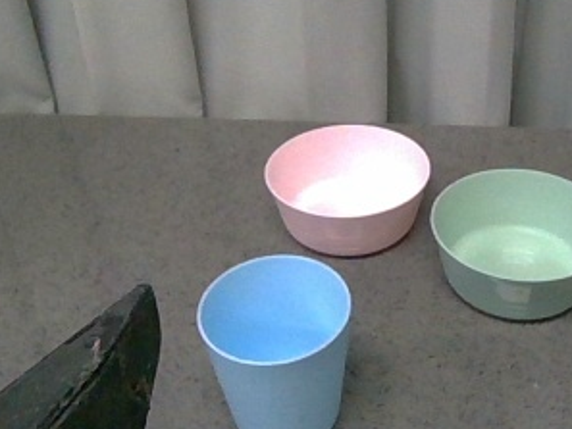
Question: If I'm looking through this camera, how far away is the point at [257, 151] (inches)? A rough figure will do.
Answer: Depth: 27 inches.

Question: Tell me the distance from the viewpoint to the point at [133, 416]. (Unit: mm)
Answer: Looks like 97 millimetres.

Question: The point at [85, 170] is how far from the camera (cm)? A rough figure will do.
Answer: About 67 centimetres from the camera.

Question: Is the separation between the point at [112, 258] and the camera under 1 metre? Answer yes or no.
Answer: yes

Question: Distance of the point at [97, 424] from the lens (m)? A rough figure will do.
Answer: Somewhere near 0.09 metres.

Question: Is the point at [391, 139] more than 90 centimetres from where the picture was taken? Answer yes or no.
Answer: no

